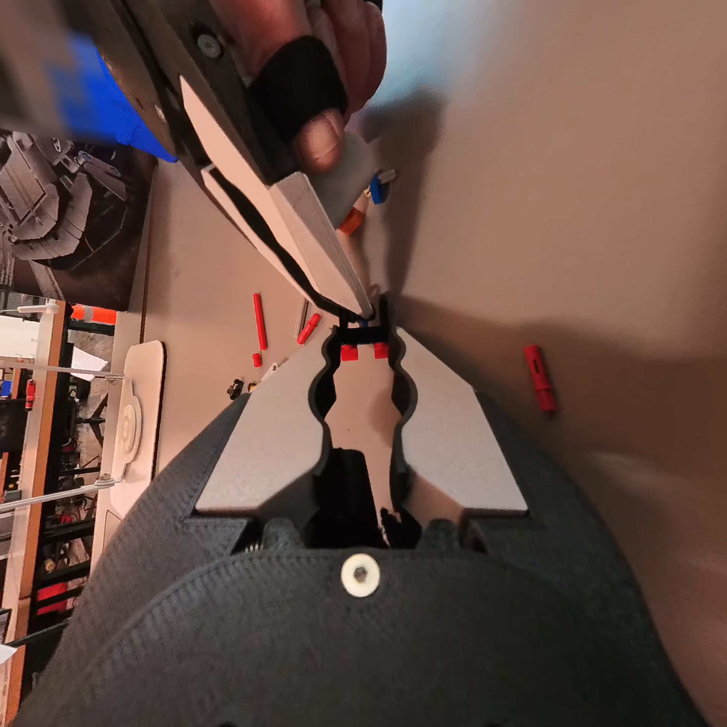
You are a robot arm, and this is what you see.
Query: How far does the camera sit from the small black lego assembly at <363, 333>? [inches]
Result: 5.8 inches.
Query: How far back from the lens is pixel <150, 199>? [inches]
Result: 19.0 inches.
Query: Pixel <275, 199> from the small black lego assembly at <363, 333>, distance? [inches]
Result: 2.6 inches.
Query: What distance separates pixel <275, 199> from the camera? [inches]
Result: 4.3 inches.
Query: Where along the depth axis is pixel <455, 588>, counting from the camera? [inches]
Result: 1.9 inches.
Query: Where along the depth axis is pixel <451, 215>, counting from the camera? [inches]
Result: 5.5 inches.
